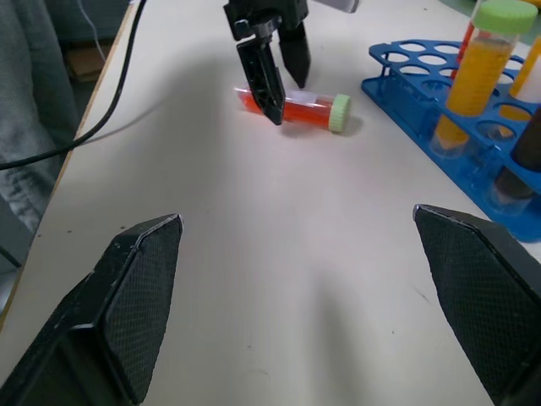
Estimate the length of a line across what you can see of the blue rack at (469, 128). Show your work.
Actual span ≈ 9.1 cm
Endpoints: (436, 163), (508, 90)
Span in the image = √((508 − 436)² + (163 − 90)²) = 103 px
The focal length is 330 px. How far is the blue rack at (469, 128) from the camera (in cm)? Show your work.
Distance from the camera = focal length × actual span ÷ span in the image = 330 × 9.1 ÷ 103 = 29.2 cm
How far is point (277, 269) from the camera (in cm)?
20.4
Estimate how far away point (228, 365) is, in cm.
16.4
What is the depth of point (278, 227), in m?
0.229
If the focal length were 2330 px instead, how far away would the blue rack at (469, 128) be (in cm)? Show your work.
Distance from the camera = focal length × actual span ÷ span in the image = 2330 × 9.1 ÷ 103 = 205.9 cm
